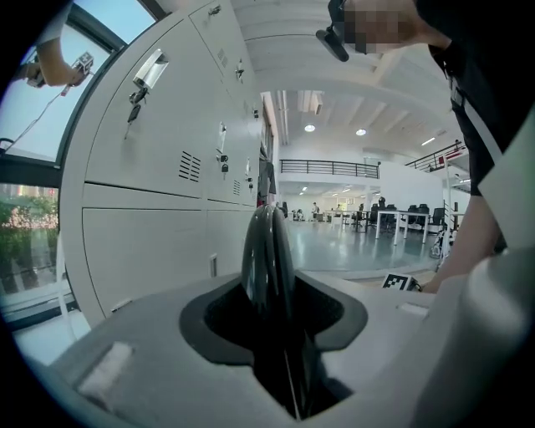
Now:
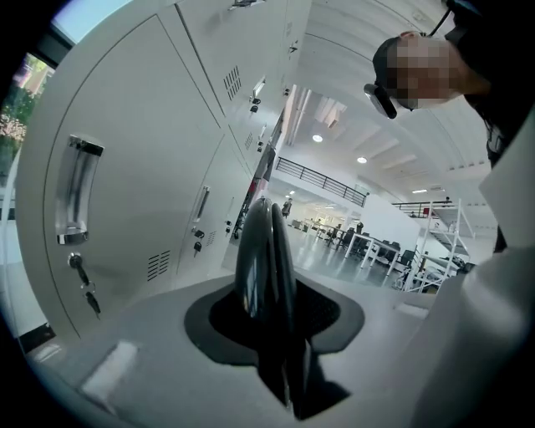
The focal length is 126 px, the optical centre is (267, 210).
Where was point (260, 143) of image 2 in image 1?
[249, 179]
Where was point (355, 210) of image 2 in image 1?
[372, 184]
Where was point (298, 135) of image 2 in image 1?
[291, 132]
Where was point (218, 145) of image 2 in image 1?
[207, 221]
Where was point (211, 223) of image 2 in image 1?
[230, 271]
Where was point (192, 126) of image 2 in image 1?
[177, 234]
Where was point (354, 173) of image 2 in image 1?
[358, 148]
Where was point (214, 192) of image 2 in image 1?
[222, 251]
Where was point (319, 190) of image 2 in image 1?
[330, 177]
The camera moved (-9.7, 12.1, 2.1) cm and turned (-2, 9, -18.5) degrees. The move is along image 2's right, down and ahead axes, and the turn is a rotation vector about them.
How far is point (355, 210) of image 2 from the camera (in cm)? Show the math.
Same point in image 1: (372, 184)
Lens distortion: too large to triangulate
Depth by eye ≈ 610.7 cm
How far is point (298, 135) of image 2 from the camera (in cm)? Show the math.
Same point in image 1: (291, 132)
Lens distortion: too large to triangulate
Depth by eye ≈ 682.7 cm
